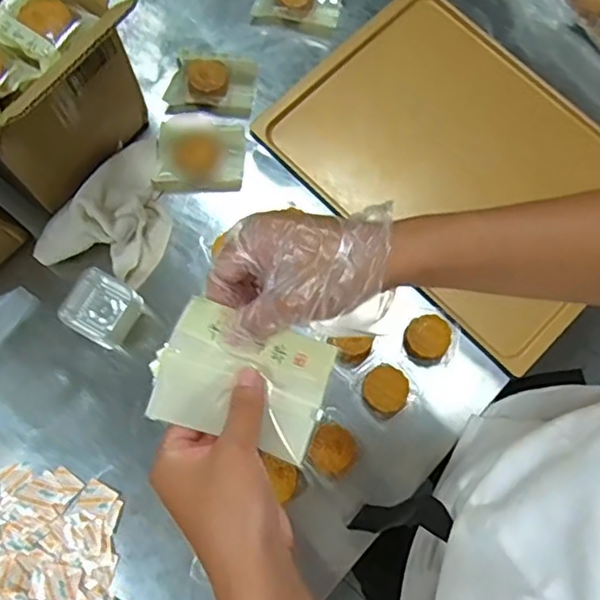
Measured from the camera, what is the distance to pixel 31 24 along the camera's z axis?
55.1 centimetres

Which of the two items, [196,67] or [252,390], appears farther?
[196,67]

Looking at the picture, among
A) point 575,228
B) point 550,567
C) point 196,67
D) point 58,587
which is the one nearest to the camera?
point 550,567

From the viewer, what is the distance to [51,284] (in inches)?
28.21

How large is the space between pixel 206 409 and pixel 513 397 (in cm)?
38.1

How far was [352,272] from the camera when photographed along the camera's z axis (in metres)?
0.358

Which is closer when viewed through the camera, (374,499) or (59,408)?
(59,408)

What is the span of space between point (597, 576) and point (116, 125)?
24.31 inches

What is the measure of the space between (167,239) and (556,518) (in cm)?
52.1

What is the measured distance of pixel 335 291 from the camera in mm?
358

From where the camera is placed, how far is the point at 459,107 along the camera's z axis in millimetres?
781

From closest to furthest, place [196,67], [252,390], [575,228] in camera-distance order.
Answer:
[575,228] < [252,390] < [196,67]

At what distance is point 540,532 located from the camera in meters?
0.333

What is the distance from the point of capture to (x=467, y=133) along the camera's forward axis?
779mm

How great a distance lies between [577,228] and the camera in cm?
34.8

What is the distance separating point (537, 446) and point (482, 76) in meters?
0.538

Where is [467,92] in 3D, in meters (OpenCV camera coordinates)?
(0.216, -0.267, 0.780)

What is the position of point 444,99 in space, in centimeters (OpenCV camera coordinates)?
(18.7, -25.9, 78.3)

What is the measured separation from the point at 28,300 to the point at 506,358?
547mm

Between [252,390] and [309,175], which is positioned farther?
[309,175]

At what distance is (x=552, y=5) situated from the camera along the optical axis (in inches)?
30.72

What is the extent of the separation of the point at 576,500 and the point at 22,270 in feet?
2.078

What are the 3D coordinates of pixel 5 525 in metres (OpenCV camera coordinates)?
(-0.306, 0.233, 0.628)
